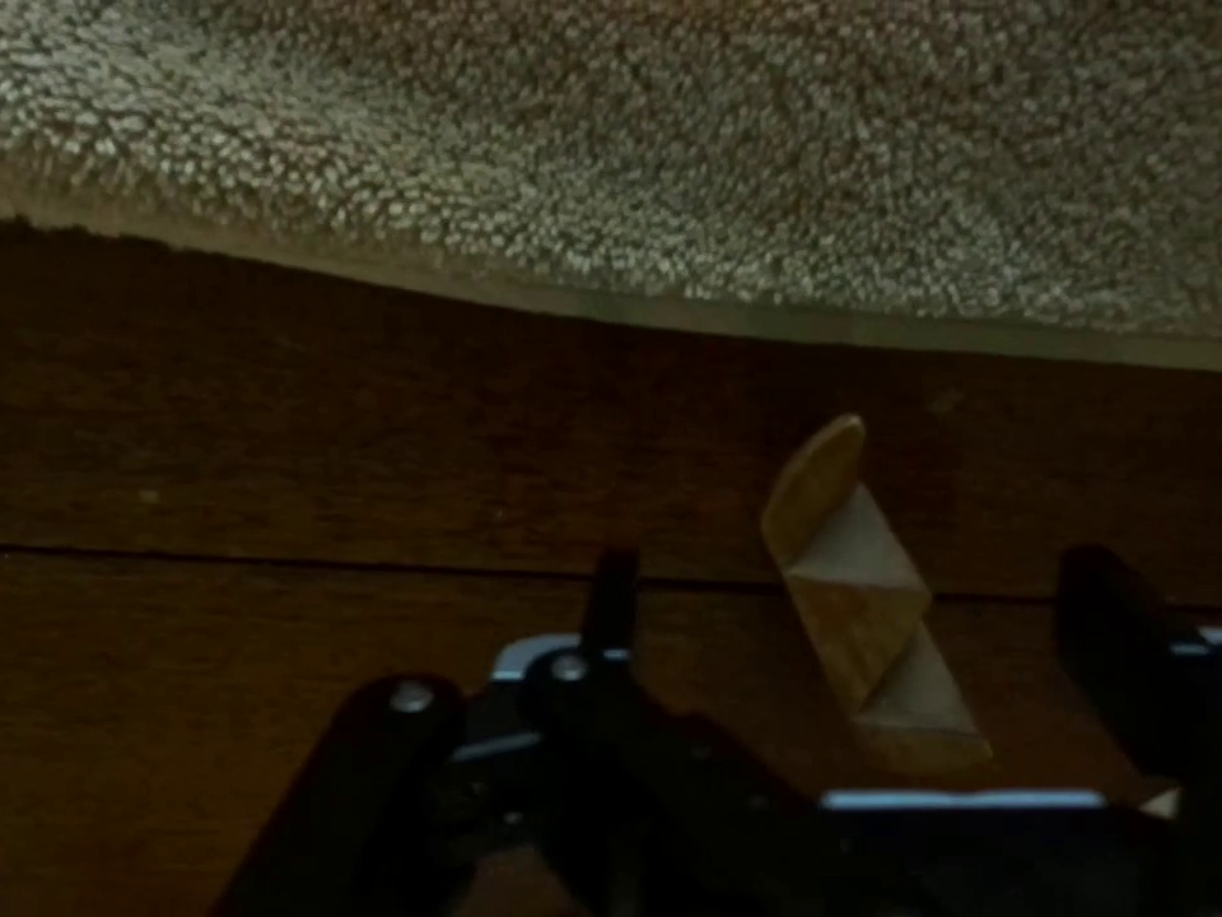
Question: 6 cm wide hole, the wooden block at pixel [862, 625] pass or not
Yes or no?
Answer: Yes.

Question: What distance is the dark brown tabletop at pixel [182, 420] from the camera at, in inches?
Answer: 6.5 in.

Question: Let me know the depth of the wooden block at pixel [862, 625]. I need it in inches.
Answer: 7.1 in.

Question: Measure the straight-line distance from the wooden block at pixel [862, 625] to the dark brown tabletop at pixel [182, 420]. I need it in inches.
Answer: 5.1 in.

